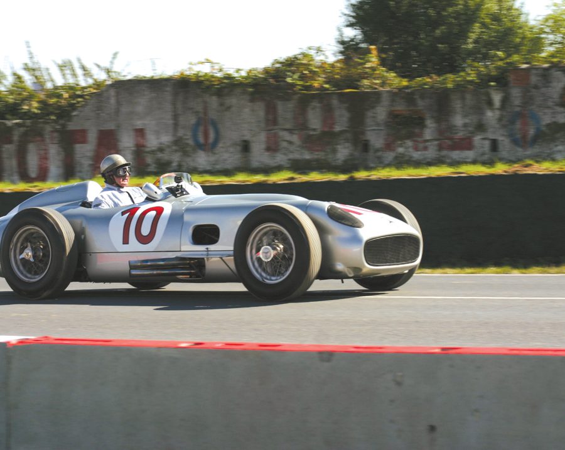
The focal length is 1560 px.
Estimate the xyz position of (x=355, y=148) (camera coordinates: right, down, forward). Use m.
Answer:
(1.78, -1.86, 37.78)

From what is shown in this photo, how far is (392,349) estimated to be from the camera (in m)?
5.51

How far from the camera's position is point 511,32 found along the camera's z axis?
2382 inches

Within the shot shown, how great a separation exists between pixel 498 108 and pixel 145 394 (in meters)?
32.0

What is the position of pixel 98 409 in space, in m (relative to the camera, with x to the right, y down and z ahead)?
(-0.72, 0.72, 6.05)

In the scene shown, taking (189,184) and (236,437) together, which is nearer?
(236,437)

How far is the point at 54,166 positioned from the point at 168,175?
25.4 m

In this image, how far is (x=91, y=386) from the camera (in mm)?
6062

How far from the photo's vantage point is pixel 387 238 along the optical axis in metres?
14.0

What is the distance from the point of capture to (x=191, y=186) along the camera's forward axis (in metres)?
15.9

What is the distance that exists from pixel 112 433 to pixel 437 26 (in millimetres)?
54389

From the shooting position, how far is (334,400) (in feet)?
18.2

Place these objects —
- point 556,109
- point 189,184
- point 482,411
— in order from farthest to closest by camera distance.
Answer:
point 556,109 → point 189,184 → point 482,411

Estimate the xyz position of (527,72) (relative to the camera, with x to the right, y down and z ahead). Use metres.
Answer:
(5.85, -3.65, 37.22)

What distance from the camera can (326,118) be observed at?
125 feet

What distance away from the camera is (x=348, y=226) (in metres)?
13.4

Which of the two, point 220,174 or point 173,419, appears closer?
point 173,419

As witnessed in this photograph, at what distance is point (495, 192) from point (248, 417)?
1652 centimetres

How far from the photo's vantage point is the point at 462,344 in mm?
9687

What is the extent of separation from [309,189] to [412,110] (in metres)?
15.2

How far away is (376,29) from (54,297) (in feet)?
157

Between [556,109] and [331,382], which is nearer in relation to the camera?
[331,382]

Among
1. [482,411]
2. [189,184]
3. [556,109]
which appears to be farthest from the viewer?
[556,109]
